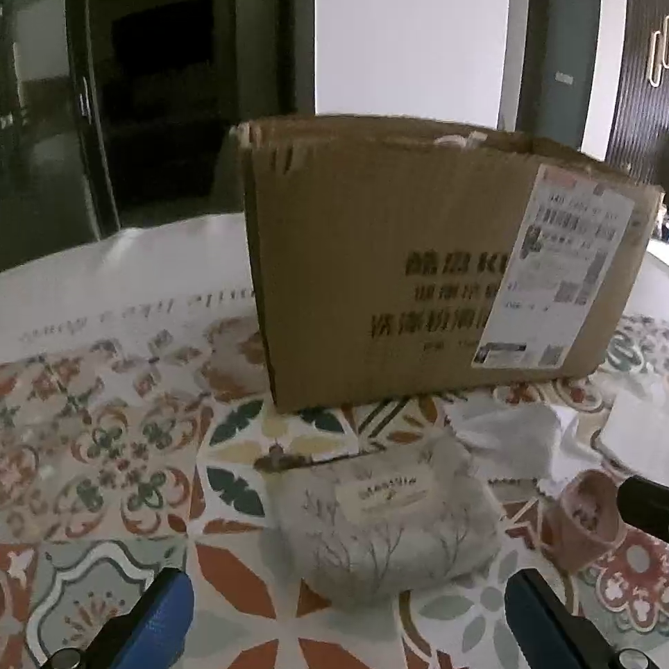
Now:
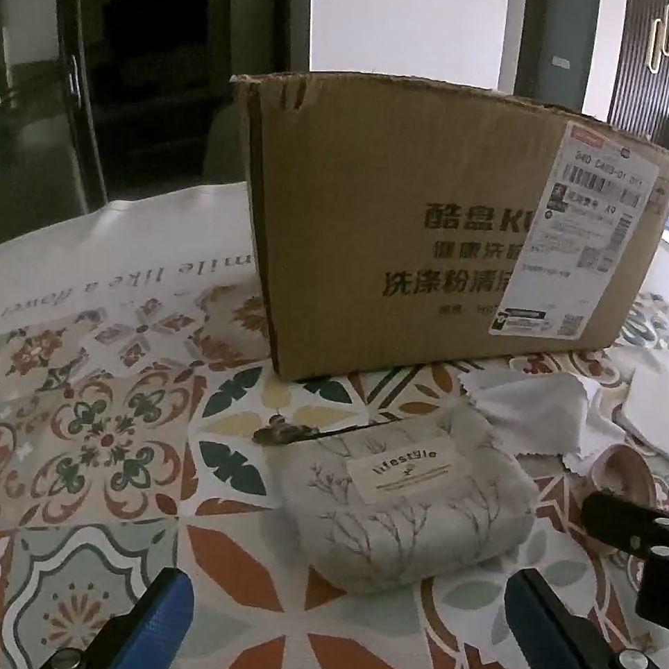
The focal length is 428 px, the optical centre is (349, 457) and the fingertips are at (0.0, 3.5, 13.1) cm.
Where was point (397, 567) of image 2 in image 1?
[374, 582]
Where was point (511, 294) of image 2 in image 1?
[491, 330]
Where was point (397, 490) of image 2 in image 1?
[379, 513]
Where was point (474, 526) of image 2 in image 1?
[444, 546]
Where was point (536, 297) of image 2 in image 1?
[516, 331]
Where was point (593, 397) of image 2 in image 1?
[568, 426]
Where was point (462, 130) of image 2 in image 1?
[438, 183]
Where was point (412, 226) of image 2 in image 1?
[394, 273]
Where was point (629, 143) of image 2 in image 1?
[604, 179]
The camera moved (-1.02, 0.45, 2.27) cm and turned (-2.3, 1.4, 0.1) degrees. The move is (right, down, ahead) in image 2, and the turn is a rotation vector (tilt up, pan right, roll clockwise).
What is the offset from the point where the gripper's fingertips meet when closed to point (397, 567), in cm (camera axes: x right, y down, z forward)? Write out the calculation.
In image 1: (374, 582)
Lens distortion: small
With the camera's turn undone = (374, 582) rotated by (2.3, -1.4, -0.1) degrees = (364, 563)
Shift in x = 364 - 397 = -33 px
Pixels from centre = 364 - 349 = 15 px
Depth = (focal length · move right - pixels from centre · move ahead) / shift = (428 · (-1.02) - 15 · 2.27) / (-33) = (-436.56 - 34.05) / (-33) = -470.61 / (-33) = 14.3 cm
Right of the camera ≈ 1.7 cm
Down from the camera ≈ 3.8 cm
Offset = (right, down, depth) - fingertips = (1.7, 3.8, 14.3) - (0.0, 3.5, 13.1) = (1.7, 0.3, 1.2) cm
Between the fingers? maybe
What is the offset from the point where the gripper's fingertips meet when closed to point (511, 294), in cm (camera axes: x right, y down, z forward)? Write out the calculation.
In image 1: (491, 330)
Lens distortion: too large to triangulate
Depth ≈ 20.2 cm
Right of the camera ≈ 8.5 cm
Down from the camera ≈ -8.6 cm
Offset = (right, down, depth) - fingertips = (8.5, -8.6, 20.2) - (0.0, 3.5, 13.1) = (8.5, -12.1, 7.1) cm
Between the fingers? no
